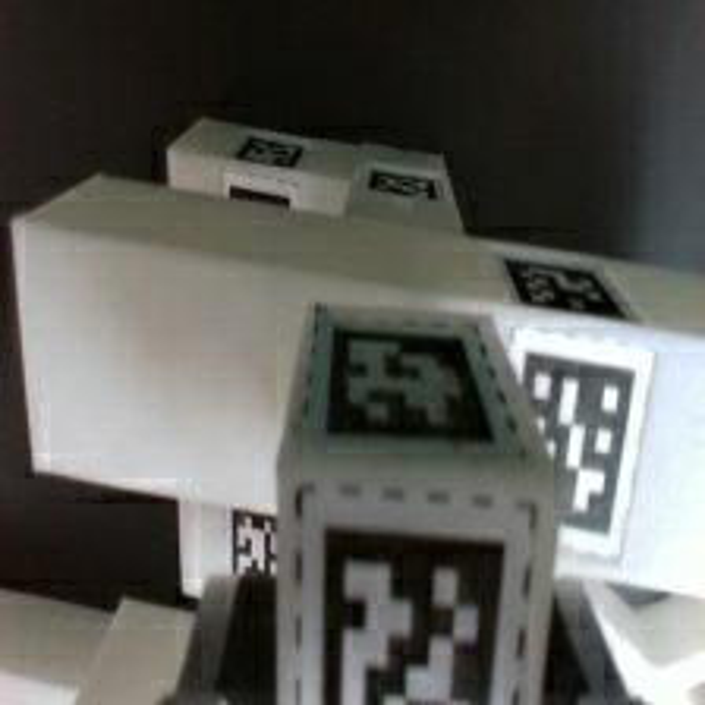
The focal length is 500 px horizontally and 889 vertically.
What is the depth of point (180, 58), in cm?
18.4
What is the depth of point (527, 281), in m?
0.100
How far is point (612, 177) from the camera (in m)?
0.180
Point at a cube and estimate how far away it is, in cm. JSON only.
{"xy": [417, 489], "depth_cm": 5.6}
